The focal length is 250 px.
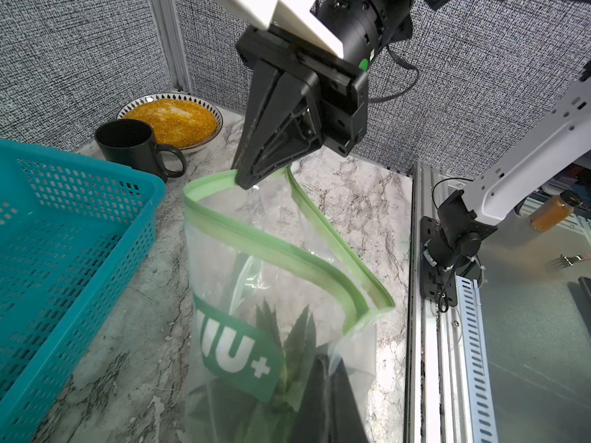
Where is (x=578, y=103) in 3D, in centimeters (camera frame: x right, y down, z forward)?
(32.4, -12.7, 24.8)

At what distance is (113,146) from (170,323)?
12.05 inches

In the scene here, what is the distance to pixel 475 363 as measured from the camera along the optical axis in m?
0.376

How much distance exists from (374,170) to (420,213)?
161 millimetres

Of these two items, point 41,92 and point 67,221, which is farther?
point 41,92

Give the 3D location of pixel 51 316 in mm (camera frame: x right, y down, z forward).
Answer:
(-313, 115, 358)

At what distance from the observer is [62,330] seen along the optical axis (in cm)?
26.0

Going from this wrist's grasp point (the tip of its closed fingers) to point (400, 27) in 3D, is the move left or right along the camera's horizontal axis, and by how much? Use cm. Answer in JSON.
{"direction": "right", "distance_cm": 8.1}

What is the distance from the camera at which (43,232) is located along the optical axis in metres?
0.427

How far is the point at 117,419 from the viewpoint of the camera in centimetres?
30.4

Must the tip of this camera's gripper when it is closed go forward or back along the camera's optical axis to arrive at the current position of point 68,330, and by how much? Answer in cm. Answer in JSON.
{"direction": "forward", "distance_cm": 16.7}

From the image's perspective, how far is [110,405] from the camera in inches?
12.24

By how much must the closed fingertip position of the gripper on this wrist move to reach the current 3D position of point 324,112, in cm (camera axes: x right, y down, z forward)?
(1.1, -12.8, 8.9)

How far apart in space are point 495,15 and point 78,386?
850 millimetres

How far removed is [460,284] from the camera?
18.17 inches

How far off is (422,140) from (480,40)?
22.5 centimetres

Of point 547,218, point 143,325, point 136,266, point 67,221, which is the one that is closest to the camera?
point 143,325

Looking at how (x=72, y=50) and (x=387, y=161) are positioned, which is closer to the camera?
(x=72, y=50)

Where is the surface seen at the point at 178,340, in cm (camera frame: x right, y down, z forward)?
(-15.7, 15.3, 35.7)

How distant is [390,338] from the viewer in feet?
1.272

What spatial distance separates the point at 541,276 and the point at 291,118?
675 mm

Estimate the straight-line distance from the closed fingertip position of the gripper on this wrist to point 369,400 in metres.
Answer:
0.320

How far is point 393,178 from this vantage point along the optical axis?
62.8 centimetres

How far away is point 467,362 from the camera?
0.375 metres

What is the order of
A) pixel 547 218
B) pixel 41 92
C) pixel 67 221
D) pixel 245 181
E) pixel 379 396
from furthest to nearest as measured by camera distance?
1. pixel 547 218
2. pixel 41 92
3. pixel 67 221
4. pixel 379 396
5. pixel 245 181

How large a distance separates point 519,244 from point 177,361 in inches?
29.44

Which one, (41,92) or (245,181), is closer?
(245,181)
